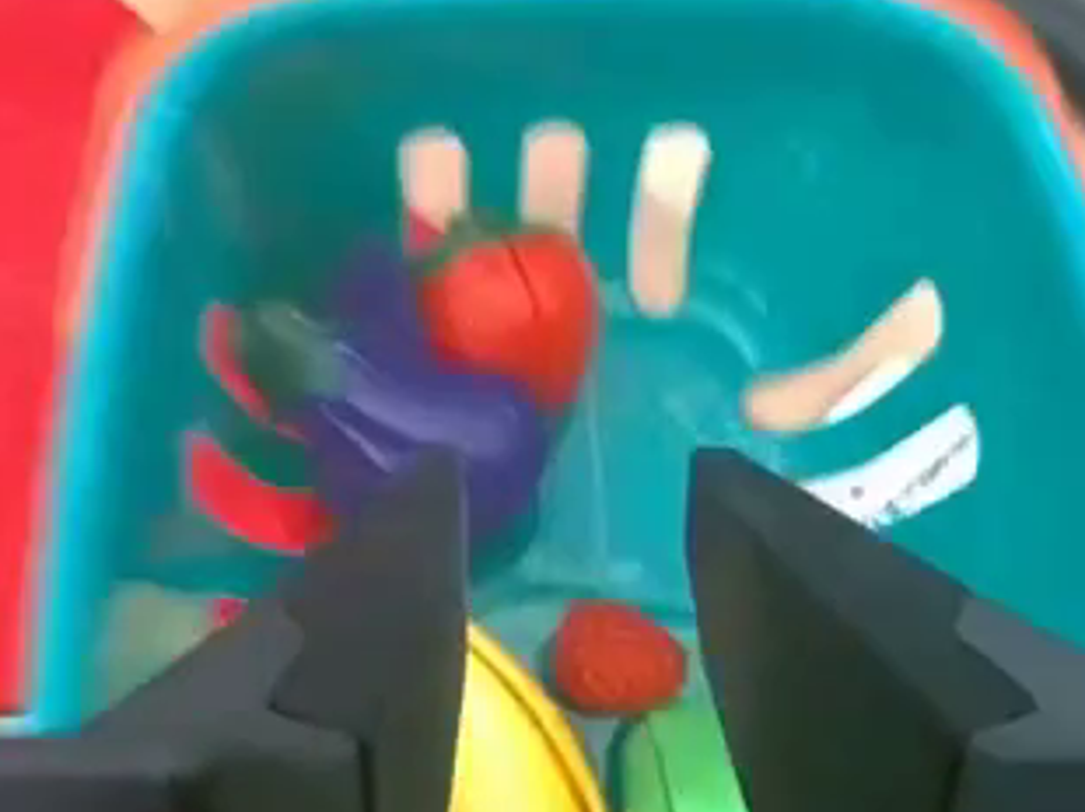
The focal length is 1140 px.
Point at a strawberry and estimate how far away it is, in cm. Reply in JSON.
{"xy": [512, 306], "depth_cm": 23.4}
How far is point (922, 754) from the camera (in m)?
0.061
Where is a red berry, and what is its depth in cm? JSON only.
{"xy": [614, 649], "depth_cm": 22.8}
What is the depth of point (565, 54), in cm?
22.7
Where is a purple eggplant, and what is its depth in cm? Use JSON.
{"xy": [404, 404], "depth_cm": 23.2}
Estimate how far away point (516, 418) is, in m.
0.234
